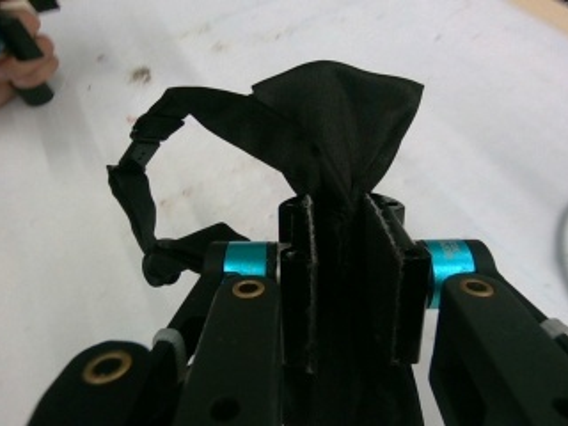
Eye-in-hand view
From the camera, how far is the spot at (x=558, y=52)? 12.4 inches
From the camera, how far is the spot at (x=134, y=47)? 14.4 inches
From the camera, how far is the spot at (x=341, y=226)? 3.4 inches
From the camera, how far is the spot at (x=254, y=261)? 3.3 inches
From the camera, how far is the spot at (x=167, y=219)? 10.0 inches
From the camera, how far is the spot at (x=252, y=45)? 13.8 inches
